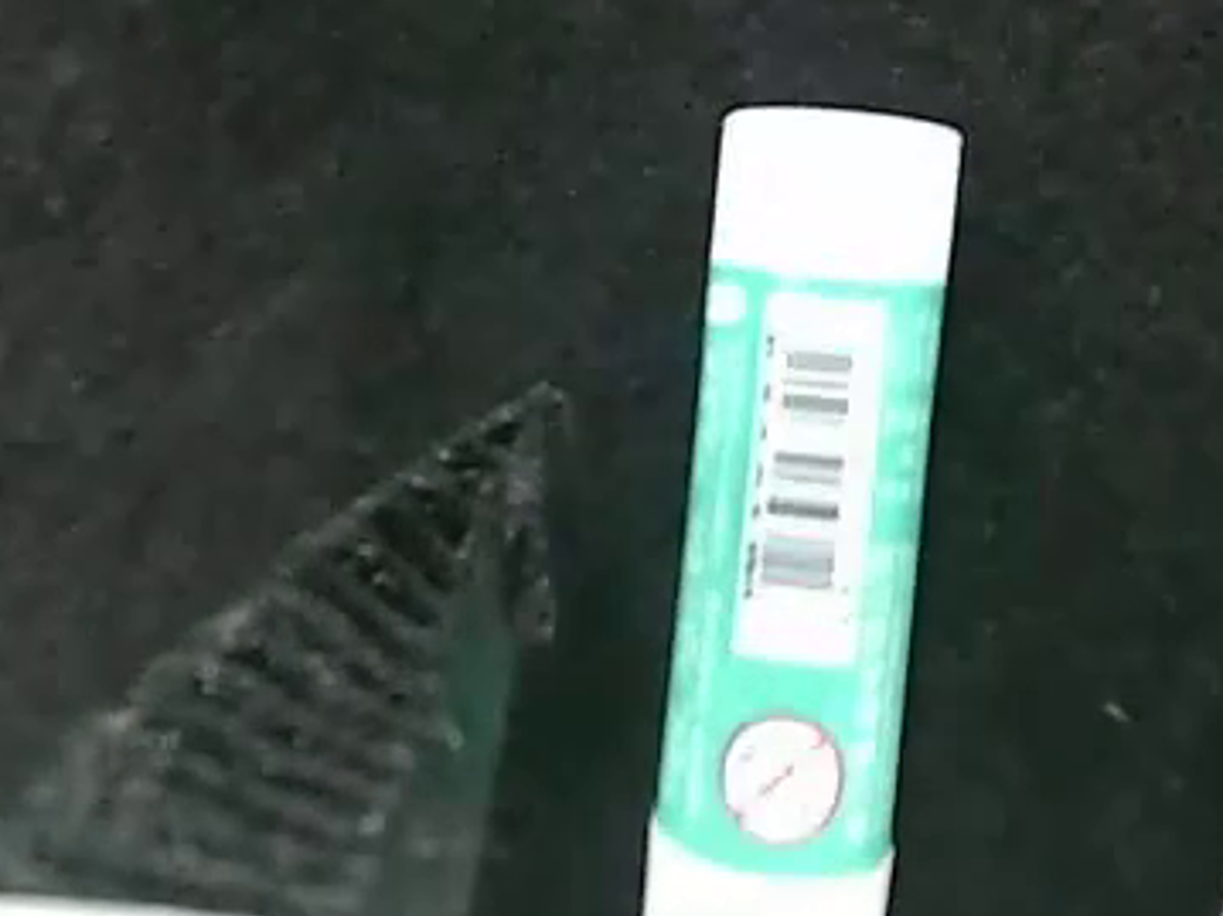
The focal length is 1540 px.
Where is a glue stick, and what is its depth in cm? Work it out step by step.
Position in the image: (768, 870)
Edges: (684, 587), (911, 609)
Size in the image = √((911 - 684)² + (609 - 587)²) = 228 px
True size ≈ 1.8 cm
Depth = focal length · true size / size in the image = 1540 · 1.8 / 228 = 12.2 cm
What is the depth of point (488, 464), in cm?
12.4
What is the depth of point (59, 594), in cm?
15.2
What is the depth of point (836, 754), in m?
0.12
